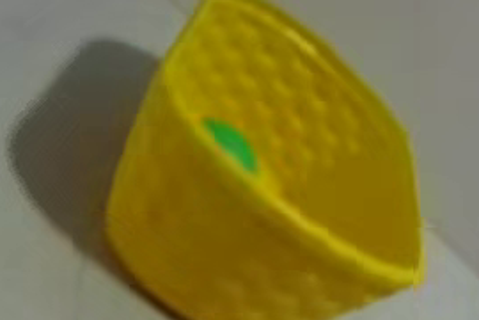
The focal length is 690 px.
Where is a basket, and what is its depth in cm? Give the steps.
Position in the image: (266, 249)
Endpoints: (142, 107), (420, 279)
Apparent size = √((420 − 142)² + (279 − 107)²) = 327 px
Physical size ≈ 17.5 cm
Depth = focal length × physical size ÷ apparent size = 690 × 17.5 ÷ 327 = 36.9 cm
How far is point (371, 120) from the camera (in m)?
0.515
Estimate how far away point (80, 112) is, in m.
0.465
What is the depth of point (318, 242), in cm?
33.0
